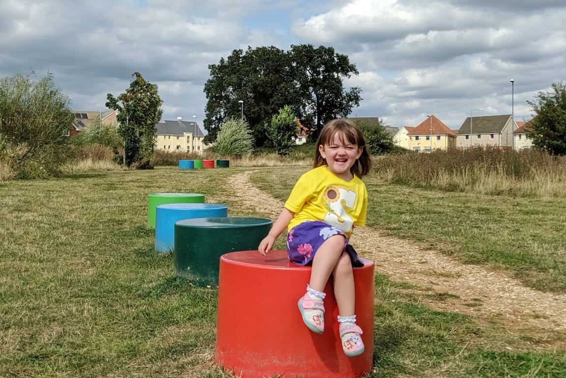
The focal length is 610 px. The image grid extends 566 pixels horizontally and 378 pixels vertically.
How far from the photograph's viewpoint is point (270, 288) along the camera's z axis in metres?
3.42

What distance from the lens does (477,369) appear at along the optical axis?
369 centimetres

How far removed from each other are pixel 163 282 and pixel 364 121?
58.6m

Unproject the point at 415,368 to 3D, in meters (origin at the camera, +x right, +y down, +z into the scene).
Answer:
(0.81, 1.09, 3.72)

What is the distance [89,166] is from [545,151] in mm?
20547

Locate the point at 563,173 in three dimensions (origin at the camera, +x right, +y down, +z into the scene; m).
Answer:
(7.35, -0.40, 16.06)

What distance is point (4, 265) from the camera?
660 cm

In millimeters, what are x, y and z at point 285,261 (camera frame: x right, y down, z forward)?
(18, 448, 3777)

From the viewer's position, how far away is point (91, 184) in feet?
61.8

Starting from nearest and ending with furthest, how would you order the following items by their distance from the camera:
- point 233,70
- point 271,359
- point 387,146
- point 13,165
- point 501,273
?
point 271,359
point 501,273
point 13,165
point 387,146
point 233,70

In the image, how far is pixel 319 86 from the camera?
69.4 meters

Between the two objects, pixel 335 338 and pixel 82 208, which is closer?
pixel 335 338

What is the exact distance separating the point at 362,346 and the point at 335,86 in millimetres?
67034

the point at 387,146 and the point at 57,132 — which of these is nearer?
the point at 57,132

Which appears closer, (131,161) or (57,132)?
(57,132)

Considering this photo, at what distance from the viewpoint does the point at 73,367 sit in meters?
3.68

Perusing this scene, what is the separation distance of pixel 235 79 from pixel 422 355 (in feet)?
212

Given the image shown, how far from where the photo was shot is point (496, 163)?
56.4 feet

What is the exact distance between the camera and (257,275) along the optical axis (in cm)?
346

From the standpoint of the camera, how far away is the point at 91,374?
3.56 meters

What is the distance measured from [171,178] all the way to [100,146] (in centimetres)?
1324

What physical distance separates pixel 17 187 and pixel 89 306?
13139mm

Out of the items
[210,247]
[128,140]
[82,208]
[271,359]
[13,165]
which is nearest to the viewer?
[271,359]
